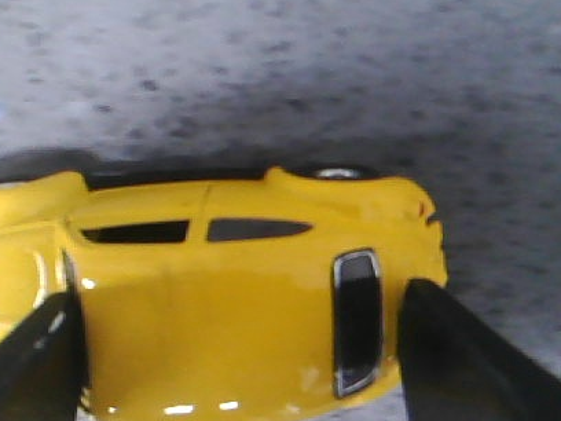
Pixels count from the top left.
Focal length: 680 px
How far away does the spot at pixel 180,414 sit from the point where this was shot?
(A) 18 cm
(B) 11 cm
(B) 11 cm

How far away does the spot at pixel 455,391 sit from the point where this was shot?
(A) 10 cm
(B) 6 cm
(A) 10 cm

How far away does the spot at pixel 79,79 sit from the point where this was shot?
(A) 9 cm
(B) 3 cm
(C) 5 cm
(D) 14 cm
(D) 14 cm

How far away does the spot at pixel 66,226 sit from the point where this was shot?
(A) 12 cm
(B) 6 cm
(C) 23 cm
(A) 12 cm

